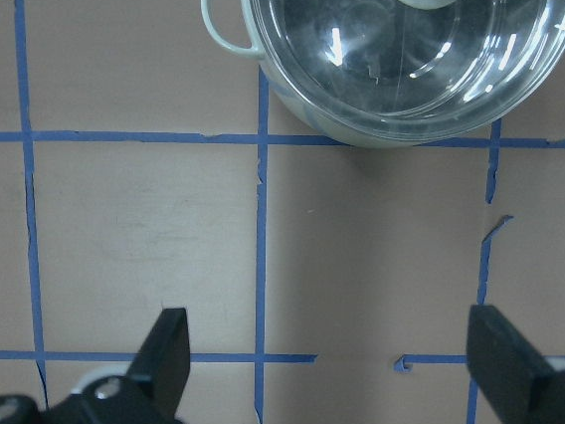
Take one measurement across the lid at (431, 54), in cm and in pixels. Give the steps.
Physical size ≈ 20.8 cm
Edges: (268, 54), (558, 54)
Size in the image = 558 - 268 = 290 px
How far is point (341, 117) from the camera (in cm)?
34.3
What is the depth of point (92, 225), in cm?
48.7
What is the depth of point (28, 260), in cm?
49.1
